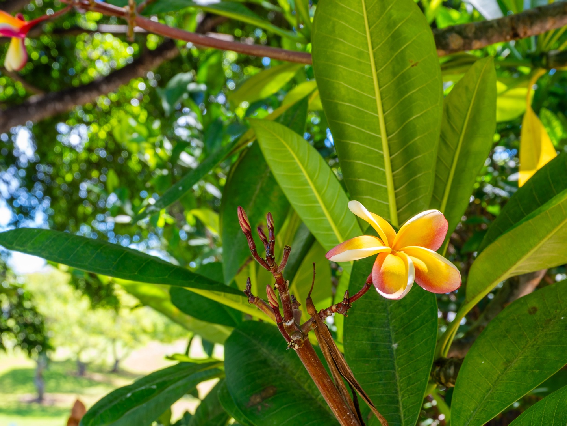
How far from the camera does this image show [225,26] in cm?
252

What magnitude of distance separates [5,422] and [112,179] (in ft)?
36.7

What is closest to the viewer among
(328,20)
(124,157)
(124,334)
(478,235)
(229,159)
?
(328,20)

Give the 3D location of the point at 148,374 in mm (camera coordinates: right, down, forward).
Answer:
(-127, 152, 452)

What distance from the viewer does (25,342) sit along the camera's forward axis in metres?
2.45

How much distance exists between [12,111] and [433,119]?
2.73 m

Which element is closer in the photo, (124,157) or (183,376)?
(183,376)

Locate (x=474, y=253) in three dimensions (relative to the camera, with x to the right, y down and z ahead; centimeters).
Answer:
(30, 6, 78)

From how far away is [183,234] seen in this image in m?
2.07

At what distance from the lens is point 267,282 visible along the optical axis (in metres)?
0.46

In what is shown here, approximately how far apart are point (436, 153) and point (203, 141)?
61 centimetres

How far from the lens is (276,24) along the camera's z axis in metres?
1.99

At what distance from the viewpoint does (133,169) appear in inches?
101

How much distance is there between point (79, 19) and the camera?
327cm

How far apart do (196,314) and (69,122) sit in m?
3.18

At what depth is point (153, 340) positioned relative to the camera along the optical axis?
514 inches

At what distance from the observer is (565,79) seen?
33.9 inches

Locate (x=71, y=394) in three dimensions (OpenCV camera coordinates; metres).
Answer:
(-5.46, 4.67, 12.32)

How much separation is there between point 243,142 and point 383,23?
0.17m

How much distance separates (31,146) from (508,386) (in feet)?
12.6

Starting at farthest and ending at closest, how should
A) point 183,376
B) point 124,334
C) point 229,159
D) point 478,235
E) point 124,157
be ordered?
point 124,334
point 124,157
point 229,159
point 478,235
point 183,376

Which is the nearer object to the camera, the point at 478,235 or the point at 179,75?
the point at 478,235
